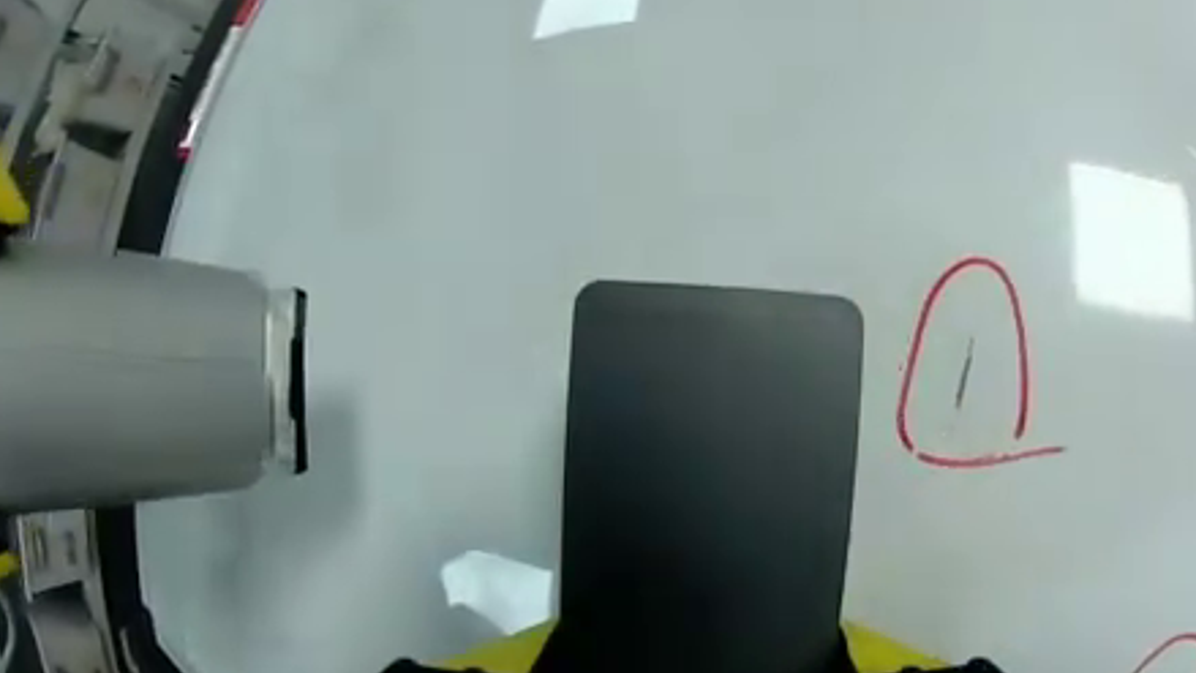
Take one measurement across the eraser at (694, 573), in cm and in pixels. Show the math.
Physical size ≈ 4.4 cm
Edges: (562, 565), (842, 582)
Apparent size = √((842 - 562)² + (582 - 565)²) = 281 px
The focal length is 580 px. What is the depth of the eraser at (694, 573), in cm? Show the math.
Distance from the camera = focal length × physical size / apparent size = 580 × 4.4 / 281 = 9.1 cm
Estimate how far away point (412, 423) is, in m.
0.168
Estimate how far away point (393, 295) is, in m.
0.173
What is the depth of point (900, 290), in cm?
12.9
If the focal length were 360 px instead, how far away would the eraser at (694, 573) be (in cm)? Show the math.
Distance from the camera = focal length × physical size / apparent size = 360 × 4.4 / 281 = 5.6 cm
